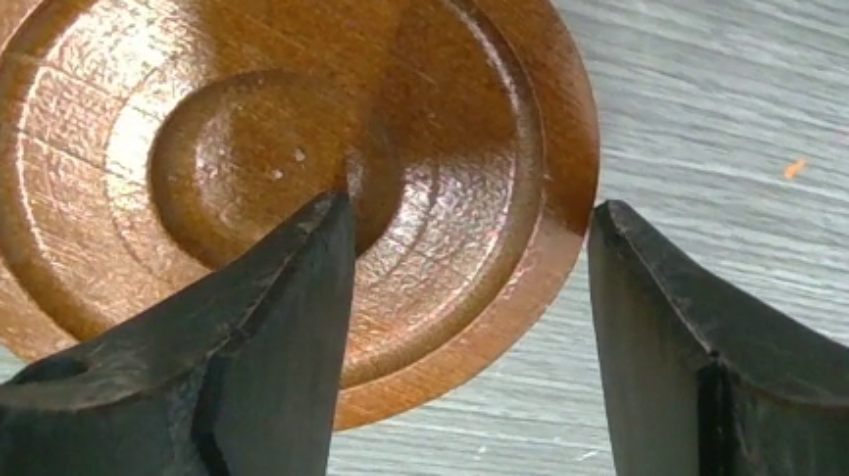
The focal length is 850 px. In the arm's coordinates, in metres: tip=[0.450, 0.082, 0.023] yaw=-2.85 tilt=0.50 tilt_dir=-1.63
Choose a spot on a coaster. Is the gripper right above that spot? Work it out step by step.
Coaster: pixel (249, 36)
Where the gripper would land: (468, 216)
Gap right in the image ≈ -0.033 m
Gap up in the image ≈ 0.036 m
Image right, in the arm's axes = (cos(yaw), sin(yaw)) = (cos(-2.85), sin(-2.85)) = (-0.958, -0.287)
Image up, in the arm's axes = (-sin(yaw), cos(yaw)) = (0.287, -0.958)
Move = gap right · image right + gap up · image up = -0.033 · (-0.958, -0.287) + 0.036 · (0.287, -0.958) = (0.042, -0.025) m
Target = tip + move = (0.450, 0.082) + (0.042, -0.025) = (0.492, 0.057) m
Distance to move = √(0.042² + (-0.025)²) = 0.049 m
Lined up (within 0.02 m)? 0.049 ≥ 0.02, so no
